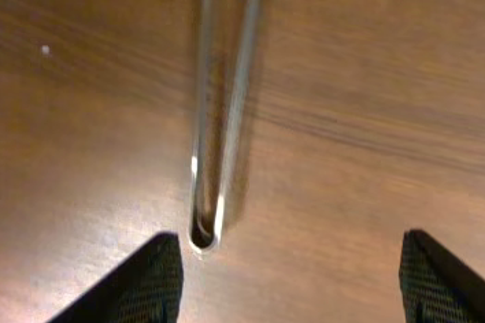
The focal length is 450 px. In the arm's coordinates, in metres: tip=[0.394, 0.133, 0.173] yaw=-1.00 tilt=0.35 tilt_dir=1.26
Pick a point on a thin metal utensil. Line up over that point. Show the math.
Thin metal utensil: pixel (203, 237)
Where the gripper would land: (362, 99)
Gap right in the image ≈ -0.107 m
Gap up in the image ≈ -0.106 m
Image right, in the arm's axes = (cos(yaw), sin(yaw)) = (cos(-1.00), sin(-1.00)) = (0.540, -0.841)
Image up, in the arm's axes = (-sin(yaw), cos(yaw)) = (0.841, 0.540)
Move = gap right * image right + gap up * image up = -0.107 * (0.540, -0.841) + (-0.106) * (0.841, 0.540) = (-0.147, 0.033) m
New position = tip + move = (0.394, 0.133) + (-0.147, 0.033) = (0.247, 0.166) m
Distance to move = sqrt((-0.147)^2 + 0.033^2) = 0.151 m
Lined up before moving (within 0.02 m)? 0.151 >= 0.02, so no
